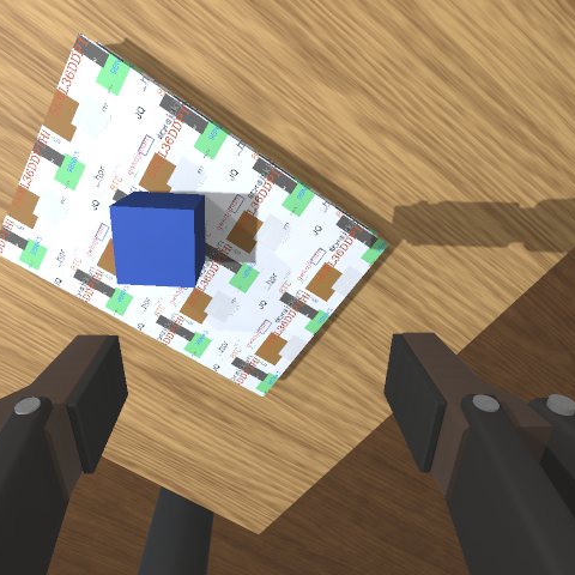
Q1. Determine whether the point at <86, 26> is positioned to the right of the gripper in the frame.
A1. nope

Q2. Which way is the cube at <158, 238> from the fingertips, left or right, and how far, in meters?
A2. 0.051m to the left

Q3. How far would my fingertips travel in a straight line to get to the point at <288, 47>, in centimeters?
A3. 20.5cm

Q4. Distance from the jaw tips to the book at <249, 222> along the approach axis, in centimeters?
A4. 15.1cm

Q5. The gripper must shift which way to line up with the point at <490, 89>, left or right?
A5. right

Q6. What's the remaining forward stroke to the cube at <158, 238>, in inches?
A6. 4.2in

